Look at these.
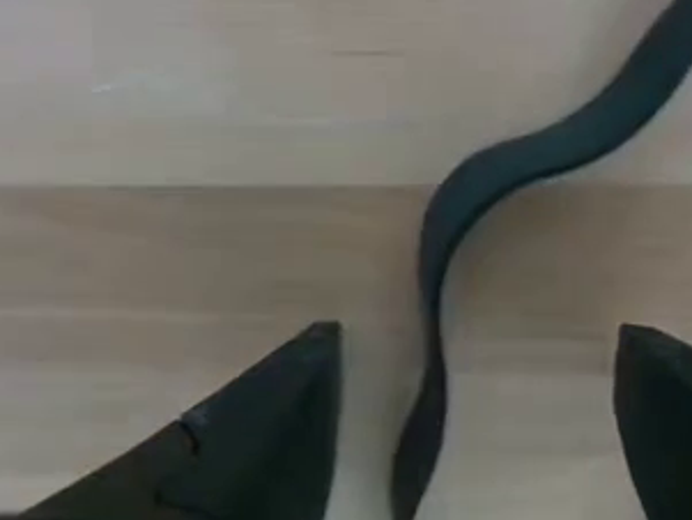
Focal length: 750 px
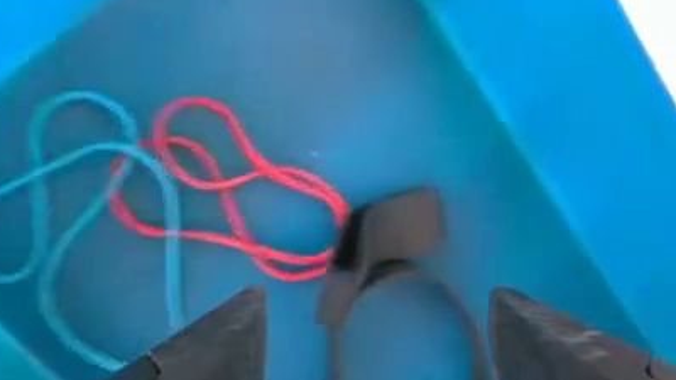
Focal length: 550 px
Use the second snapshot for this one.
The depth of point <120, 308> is 0.168 meters.
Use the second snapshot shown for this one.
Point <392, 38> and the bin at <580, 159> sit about 0.069 meters from each other.
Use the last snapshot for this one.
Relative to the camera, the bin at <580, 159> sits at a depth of 0.170 meters.
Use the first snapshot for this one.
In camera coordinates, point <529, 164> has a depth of 0.096 meters.
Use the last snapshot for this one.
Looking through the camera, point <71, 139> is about 0.159 meters away.
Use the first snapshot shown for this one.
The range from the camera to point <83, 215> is 0.099 meters.
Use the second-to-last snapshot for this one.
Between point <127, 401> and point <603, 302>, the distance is 0.068 meters.
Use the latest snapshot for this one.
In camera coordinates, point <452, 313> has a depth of 0.192 meters.
